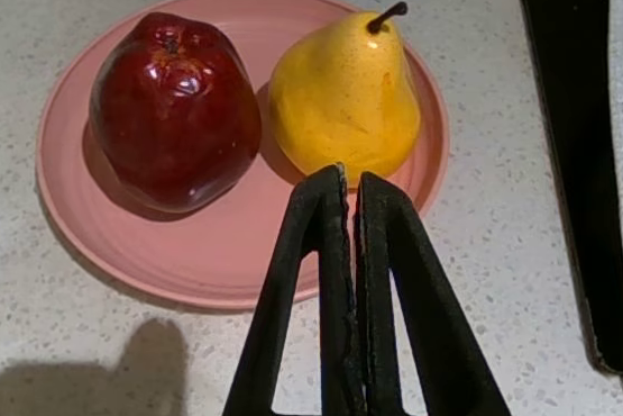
Suppose the yellow pear leans over sideways onto the red apple. Which side of the yellow pear should be propped, left or right, camera's view?

Left

To blur out the red apple for privacy, which half of the image can stay sharp, right or left?

Right

